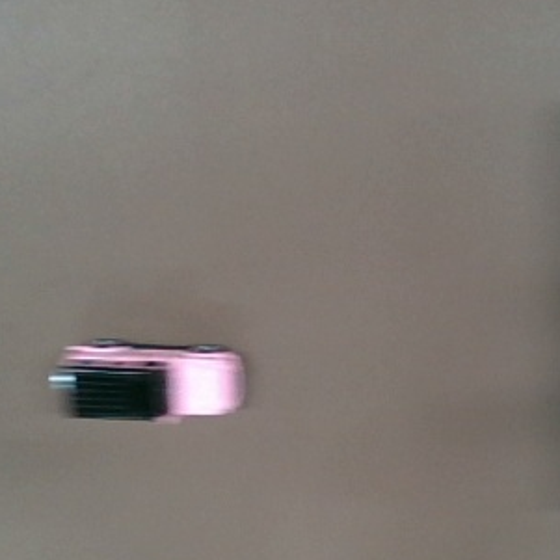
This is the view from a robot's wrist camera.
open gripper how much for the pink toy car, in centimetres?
6

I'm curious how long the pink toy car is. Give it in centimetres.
16

